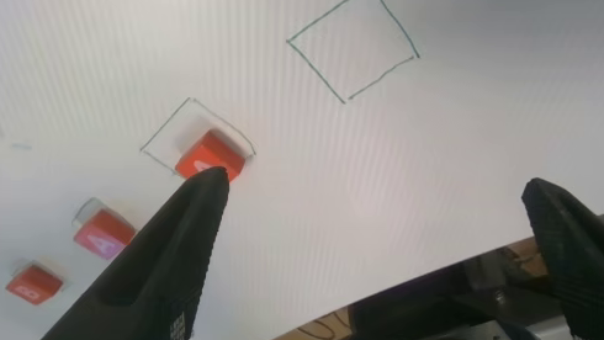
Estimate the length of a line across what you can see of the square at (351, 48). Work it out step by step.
Actual size: about 4.9 cm
Opposite edges: (315, 72), (395, 19)
Size in pixels = sqrt((395 - 315)^2 + (72 - 19)^2) = 96 px
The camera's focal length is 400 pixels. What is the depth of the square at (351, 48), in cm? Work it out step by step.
Depth = focal length * actual size / size in pixels = 400 * 4.9 / 96 = 20.4 cm
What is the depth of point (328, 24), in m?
0.200
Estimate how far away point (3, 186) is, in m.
0.286
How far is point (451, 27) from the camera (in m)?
0.198
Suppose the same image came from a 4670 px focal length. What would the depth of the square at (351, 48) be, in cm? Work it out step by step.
Depth = focal length * actual size / size in pixels = 4670 * 4.9 / 96 = 238.4 cm
